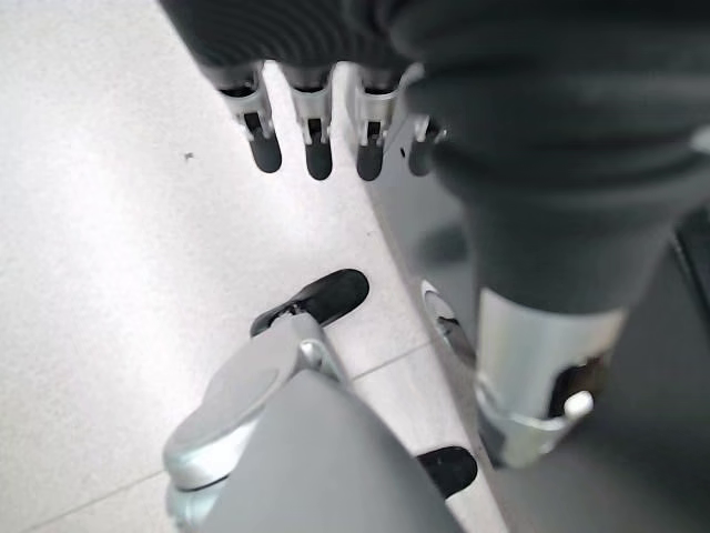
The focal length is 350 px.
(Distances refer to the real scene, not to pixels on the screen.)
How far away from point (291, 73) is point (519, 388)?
4.96 inches

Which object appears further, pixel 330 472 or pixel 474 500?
pixel 474 500

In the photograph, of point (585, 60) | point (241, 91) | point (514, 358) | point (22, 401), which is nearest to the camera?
point (585, 60)

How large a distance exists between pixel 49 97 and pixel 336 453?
2.130 feet

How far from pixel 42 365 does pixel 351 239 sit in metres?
0.469

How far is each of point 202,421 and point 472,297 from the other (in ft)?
0.795

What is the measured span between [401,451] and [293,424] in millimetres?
56

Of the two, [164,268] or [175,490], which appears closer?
[175,490]

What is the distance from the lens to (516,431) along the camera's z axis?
3.68 inches

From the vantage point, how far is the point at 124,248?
0.502m

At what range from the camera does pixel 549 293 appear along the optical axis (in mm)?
65

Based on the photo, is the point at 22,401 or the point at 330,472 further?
the point at 22,401

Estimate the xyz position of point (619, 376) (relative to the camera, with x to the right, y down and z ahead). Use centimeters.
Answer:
(13.4, 4.8, 18.1)

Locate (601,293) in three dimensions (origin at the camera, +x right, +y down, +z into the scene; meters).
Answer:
(0.043, 0.001, 0.062)

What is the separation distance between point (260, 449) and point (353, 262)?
0.398m

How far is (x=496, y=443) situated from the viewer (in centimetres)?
10.3

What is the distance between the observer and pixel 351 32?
0.229ft

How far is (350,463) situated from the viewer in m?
0.143

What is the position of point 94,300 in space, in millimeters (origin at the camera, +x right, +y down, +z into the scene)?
(-380, 21, 495)

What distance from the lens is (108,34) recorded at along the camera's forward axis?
504 millimetres

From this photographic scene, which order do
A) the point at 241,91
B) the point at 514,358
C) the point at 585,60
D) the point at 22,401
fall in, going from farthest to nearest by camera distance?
the point at 22,401, the point at 241,91, the point at 514,358, the point at 585,60

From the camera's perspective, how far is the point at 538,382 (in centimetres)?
8.0

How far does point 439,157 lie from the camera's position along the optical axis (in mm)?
65
